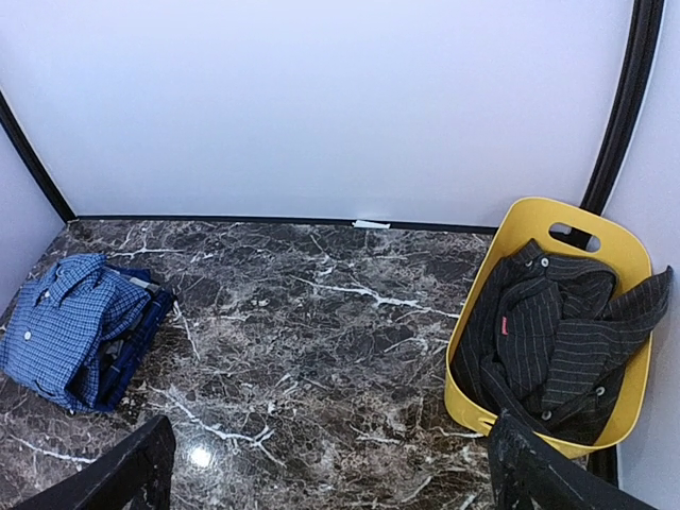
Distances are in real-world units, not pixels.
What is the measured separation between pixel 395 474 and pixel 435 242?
0.352 metres

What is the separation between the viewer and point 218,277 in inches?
22.68

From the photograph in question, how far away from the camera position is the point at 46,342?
15.65 inches

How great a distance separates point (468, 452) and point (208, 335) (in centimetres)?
37.9

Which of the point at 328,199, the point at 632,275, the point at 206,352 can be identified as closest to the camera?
the point at 632,275

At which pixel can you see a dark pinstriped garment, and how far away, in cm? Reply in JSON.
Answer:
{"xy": [553, 340], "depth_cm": 34.9}

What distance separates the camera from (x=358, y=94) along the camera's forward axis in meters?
0.473

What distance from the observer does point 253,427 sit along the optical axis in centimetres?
40.0

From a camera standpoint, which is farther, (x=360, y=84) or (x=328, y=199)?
(x=328, y=199)

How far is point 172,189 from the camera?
685 mm

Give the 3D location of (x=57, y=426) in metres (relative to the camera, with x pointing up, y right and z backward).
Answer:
(-0.265, -0.422, -0.410)

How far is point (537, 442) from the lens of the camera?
0.072 m

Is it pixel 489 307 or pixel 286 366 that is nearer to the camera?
pixel 489 307

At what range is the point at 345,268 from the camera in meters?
0.552

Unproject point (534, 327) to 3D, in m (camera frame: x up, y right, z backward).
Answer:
(-0.085, 0.240, -0.375)

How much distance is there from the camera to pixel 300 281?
548mm

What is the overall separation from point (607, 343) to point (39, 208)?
116.9 cm

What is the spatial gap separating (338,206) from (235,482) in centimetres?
46.1
